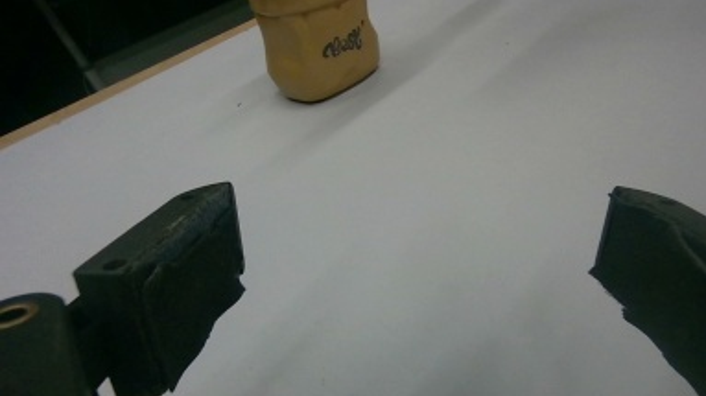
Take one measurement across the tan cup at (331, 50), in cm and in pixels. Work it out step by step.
Physical span: about 8.0 cm
Edge pixels: (266, 50), (378, 50)
Span in pixels = 378 - 266 = 112 px
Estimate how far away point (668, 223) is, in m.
0.07
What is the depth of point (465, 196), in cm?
19.4
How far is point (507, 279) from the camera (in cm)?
15.6
